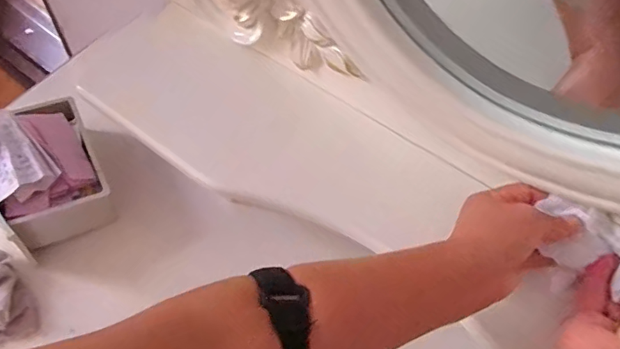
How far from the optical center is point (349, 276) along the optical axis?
0.923 feet

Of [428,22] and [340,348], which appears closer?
[340,348]

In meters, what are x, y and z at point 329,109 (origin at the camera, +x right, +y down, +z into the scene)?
(0.021, -0.077, 0.588)

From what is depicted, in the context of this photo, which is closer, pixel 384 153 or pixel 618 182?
pixel 618 182

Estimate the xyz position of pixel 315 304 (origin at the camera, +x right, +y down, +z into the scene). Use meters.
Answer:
(0.002, 0.075, 0.270)

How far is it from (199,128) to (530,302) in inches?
14.91

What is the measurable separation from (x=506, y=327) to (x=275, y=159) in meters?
0.325

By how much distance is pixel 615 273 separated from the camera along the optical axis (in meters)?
0.370

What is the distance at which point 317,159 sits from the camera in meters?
0.621

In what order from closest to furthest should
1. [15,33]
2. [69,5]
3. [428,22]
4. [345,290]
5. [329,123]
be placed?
[345,290]
[428,22]
[329,123]
[69,5]
[15,33]

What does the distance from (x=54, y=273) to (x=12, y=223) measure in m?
0.077

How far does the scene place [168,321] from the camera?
9.65 inches

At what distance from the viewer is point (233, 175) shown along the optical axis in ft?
1.943

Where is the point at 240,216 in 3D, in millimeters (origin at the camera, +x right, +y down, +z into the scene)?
(-85, 51, 557)

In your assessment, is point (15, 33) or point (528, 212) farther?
point (15, 33)

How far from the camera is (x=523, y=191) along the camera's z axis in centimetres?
38.8

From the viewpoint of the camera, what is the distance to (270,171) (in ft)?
2.005

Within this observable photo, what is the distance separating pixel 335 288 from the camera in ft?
0.905

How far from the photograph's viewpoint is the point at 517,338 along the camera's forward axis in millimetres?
393

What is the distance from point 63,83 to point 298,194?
345mm

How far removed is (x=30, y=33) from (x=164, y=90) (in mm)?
1485

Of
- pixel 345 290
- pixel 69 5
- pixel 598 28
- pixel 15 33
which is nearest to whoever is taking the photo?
pixel 345 290

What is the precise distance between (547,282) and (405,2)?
0.802ft
